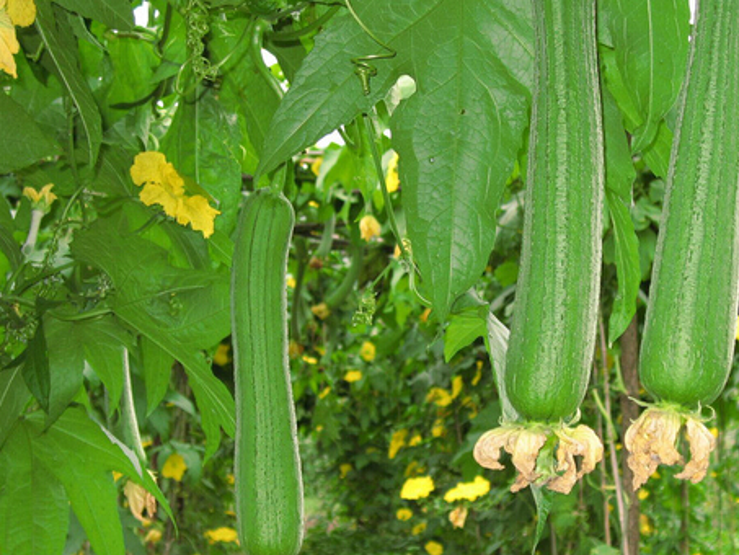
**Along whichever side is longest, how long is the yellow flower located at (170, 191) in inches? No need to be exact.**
~4 inches

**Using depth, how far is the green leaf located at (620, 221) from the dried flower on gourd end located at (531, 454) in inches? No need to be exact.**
~8 inches

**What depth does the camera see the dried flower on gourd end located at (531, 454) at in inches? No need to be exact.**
~30 inches

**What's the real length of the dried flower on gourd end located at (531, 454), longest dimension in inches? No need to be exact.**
~3 inches

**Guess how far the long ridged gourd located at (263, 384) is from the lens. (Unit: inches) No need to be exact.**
~35 inches

